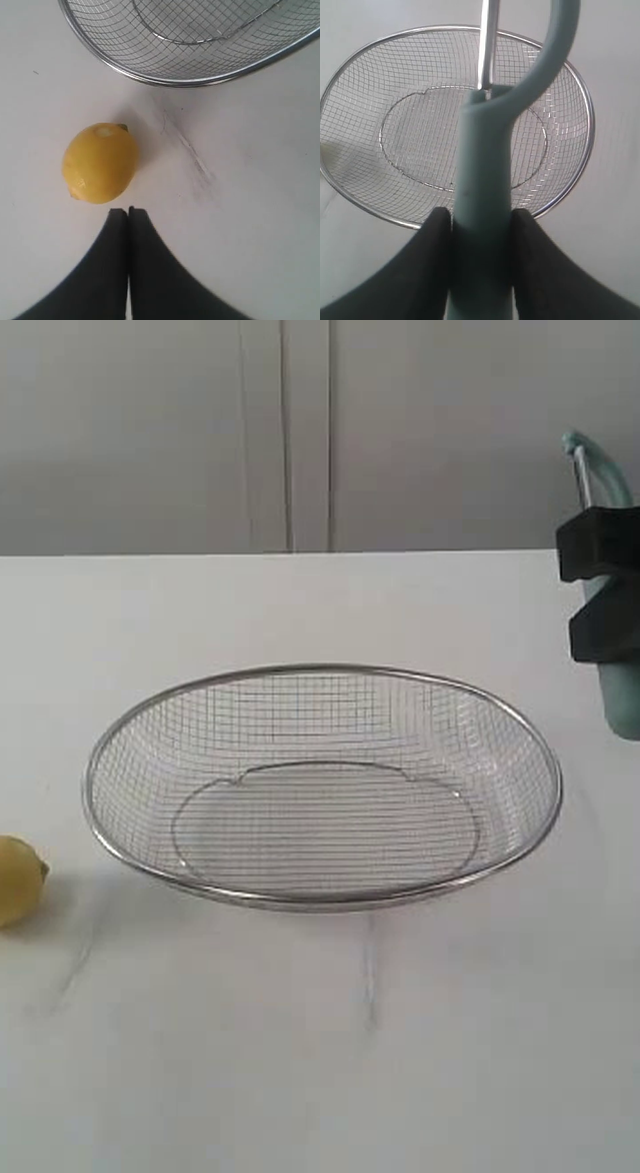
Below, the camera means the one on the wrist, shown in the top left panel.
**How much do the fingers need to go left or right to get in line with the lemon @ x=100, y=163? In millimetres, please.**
18 mm to the left

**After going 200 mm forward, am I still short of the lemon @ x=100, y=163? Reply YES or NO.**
NO

